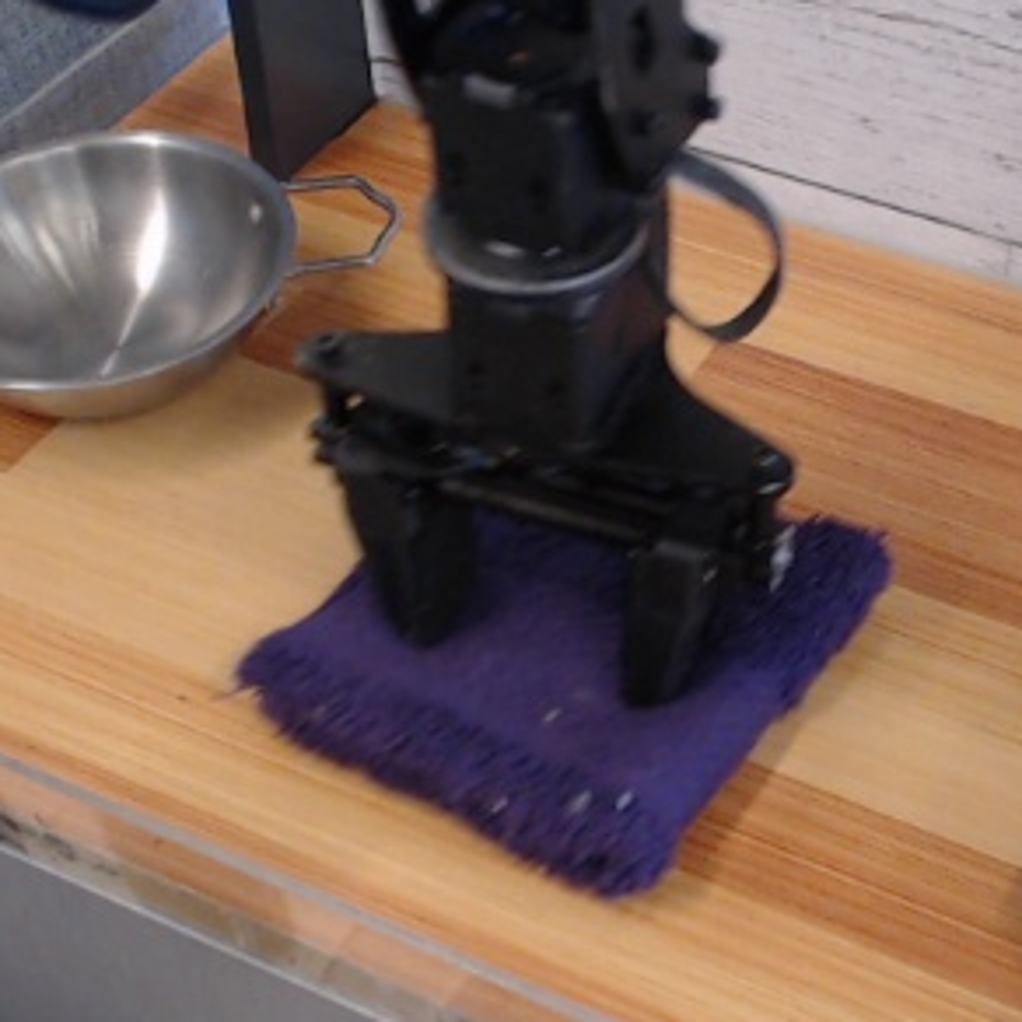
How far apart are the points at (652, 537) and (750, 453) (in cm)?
3.1
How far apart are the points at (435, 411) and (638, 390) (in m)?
0.040
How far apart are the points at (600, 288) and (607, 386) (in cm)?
3.1
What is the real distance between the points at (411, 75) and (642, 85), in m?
0.042
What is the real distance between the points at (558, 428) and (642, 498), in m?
0.029
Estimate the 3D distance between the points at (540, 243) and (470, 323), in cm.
2.7
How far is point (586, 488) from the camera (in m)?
0.426
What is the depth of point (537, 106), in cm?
35.0
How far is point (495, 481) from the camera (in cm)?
42.8
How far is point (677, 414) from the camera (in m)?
0.415
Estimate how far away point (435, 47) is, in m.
0.369
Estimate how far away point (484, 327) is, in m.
0.390
